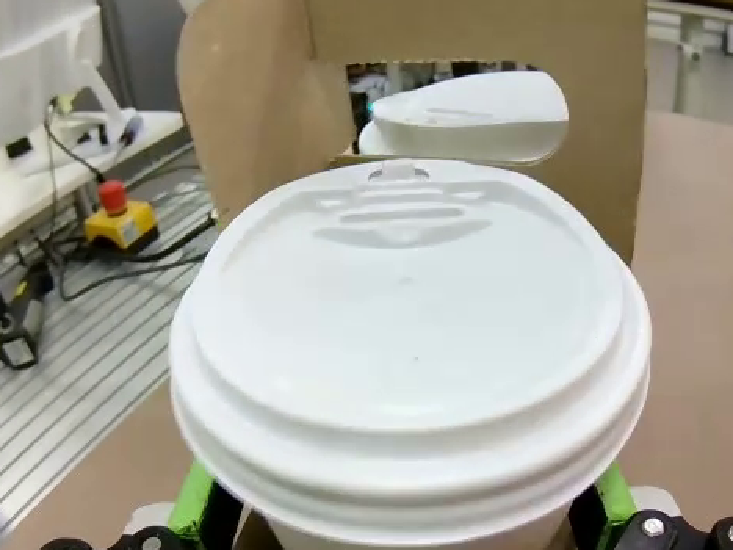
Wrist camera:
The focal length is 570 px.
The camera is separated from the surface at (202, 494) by 10 centimeters.
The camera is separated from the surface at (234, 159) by 12 centimeters.
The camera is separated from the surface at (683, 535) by 9 centimeters.
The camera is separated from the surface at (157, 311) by 66 centimeters.
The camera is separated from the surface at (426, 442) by 7 centimeters.
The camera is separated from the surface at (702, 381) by 28 centimeters.
